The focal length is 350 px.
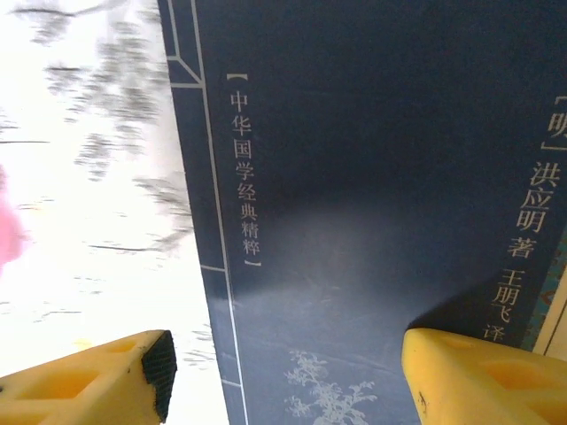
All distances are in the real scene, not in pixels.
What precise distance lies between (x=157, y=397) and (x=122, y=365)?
0.054 feet

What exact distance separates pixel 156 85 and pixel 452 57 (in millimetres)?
68

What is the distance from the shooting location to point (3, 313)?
0.160 meters

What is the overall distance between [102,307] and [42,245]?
0.106 feet

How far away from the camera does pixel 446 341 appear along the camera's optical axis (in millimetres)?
79

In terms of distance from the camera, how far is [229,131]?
8.6cm

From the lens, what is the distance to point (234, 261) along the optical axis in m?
0.103

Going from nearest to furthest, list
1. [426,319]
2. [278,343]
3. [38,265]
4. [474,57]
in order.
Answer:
[474,57], [426,319], [278,343], [38,265]

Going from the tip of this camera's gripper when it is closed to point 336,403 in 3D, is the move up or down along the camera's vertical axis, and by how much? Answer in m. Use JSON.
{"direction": "down", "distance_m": 0.029}

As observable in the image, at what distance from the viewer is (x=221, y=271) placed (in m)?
0.107

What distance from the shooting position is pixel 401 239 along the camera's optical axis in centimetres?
8.4

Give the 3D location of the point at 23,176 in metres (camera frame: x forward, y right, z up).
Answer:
(0.115, -0.089, 0.012)

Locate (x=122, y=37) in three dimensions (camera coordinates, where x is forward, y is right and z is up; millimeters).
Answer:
(84, -40, 43)

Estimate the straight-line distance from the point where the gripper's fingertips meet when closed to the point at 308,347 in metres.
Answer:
0.018

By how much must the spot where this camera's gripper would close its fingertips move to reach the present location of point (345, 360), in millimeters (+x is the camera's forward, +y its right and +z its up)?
(13, 17, -10)

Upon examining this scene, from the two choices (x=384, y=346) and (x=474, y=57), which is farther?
(x=384, y=346)

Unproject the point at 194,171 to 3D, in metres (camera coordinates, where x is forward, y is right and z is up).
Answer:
(0.094, -0.025, 0.011)

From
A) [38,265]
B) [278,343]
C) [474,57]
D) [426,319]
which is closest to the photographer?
[474,57]

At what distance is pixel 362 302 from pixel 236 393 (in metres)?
0.070

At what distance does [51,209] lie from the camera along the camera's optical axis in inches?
4.67

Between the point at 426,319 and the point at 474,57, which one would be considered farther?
the point at 426,319

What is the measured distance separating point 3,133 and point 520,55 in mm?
140

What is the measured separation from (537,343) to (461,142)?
0.056m

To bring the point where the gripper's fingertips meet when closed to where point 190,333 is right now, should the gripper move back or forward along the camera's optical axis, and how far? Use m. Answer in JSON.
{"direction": "forward", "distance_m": 0.034}

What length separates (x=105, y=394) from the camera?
61mm

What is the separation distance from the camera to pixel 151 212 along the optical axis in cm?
10.6

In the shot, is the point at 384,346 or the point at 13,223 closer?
the point at 384,346
